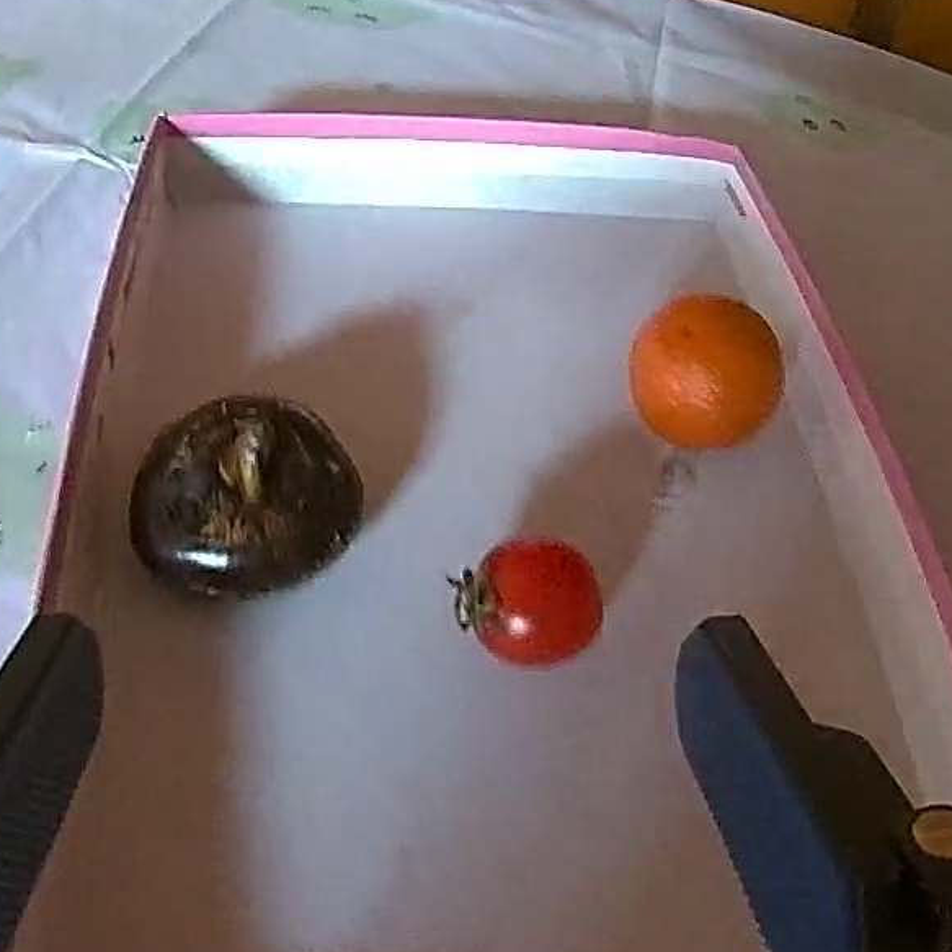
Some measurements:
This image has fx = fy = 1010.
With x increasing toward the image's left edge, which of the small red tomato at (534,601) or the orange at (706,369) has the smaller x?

the orange

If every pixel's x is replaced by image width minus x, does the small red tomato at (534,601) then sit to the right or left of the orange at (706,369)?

right

